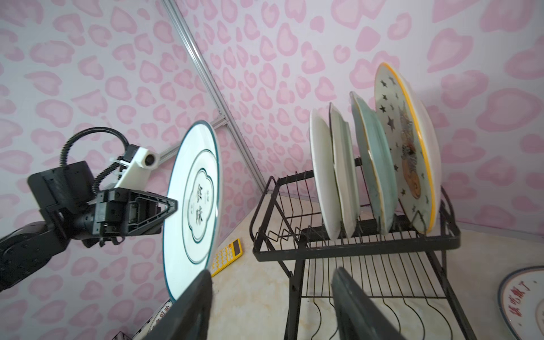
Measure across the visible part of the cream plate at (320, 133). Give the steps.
Actual size: about 16.4 cm
Opposite edges: (316, 110), (333, 239)
Apparent size = sqrt((333 - 316)^2 + (239 - 110)^2) = 130 px
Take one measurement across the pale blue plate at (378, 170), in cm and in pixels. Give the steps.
Actual size: about 14.8 cm
Opposite edges: (363, 99), (391, 226)
Apparent size = sqrt((391 - 363)^2 + (226 - 99)^2) = 130 px
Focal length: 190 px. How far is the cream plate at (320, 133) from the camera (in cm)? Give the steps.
Distance = focal length * actual size / apparent size = 190 * 16.4 / 130 = 24.0 cm
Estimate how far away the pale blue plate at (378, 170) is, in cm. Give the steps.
Distance = focal length * actual size / apparent size = 190 * 14.8 / 130 = 21.6 cm
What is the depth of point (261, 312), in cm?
48.4
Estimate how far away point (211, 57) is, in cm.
73.5
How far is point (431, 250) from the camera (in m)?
0.213
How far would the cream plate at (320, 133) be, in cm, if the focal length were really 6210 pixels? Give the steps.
Distance = focal length * actual size / apparent size = 6210 * 16.4 / 130 = 783.4 cm
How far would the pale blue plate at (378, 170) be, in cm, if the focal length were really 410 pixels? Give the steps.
Distance = focal length * actual size / apparent size = 410 * 14.8 / 130 = 46.7 cm
